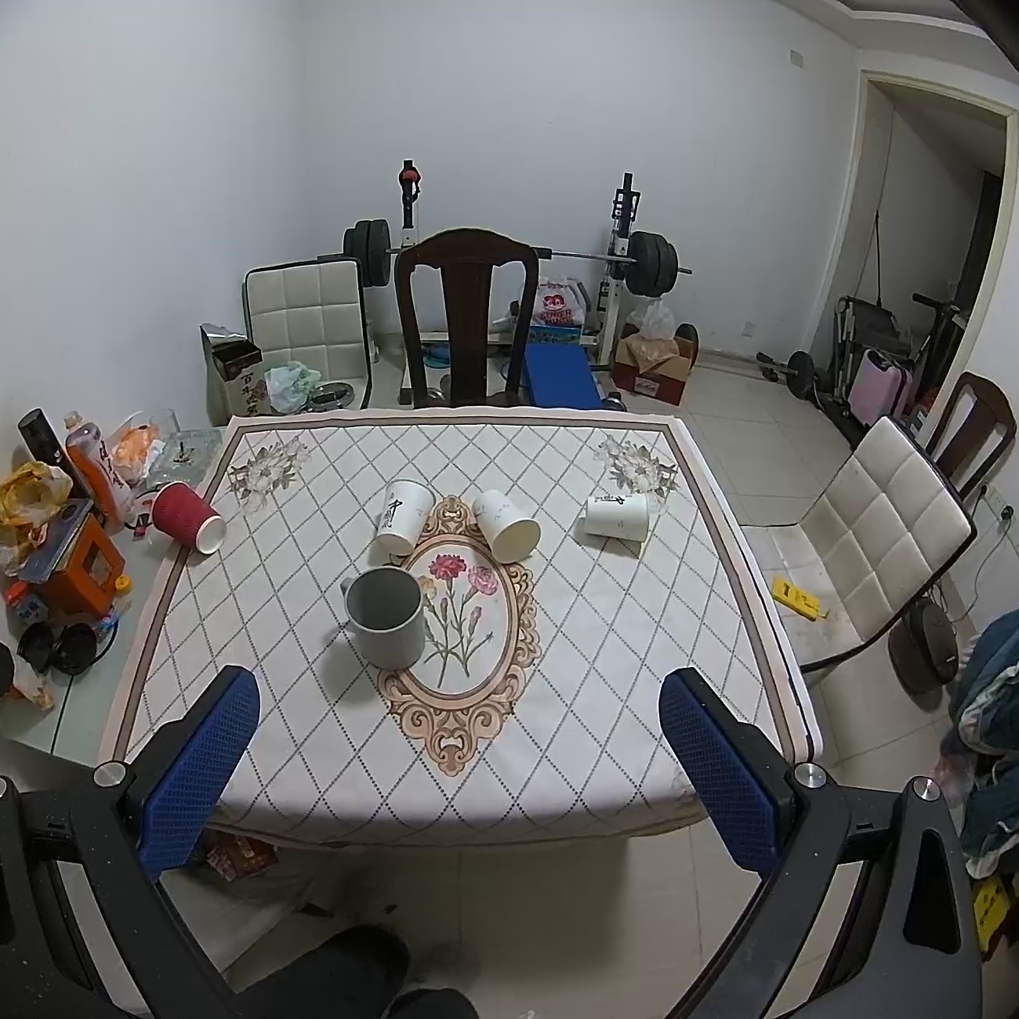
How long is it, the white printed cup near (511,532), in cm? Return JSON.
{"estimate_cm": 10.3}
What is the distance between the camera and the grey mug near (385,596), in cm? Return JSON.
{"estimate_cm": 52.6}
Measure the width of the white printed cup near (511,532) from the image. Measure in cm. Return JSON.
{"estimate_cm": 6.4}
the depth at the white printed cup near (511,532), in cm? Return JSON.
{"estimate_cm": 61.9}
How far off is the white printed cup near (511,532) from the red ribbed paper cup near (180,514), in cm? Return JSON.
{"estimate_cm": 47.8}
